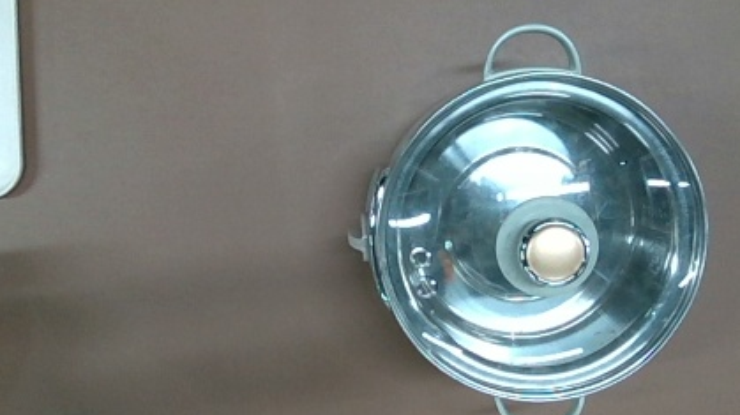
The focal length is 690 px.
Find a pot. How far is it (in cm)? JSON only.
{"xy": [534, 241], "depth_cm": 44.6}
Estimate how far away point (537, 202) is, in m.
0.472
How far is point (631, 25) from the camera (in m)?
0.611
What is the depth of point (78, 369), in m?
0.648
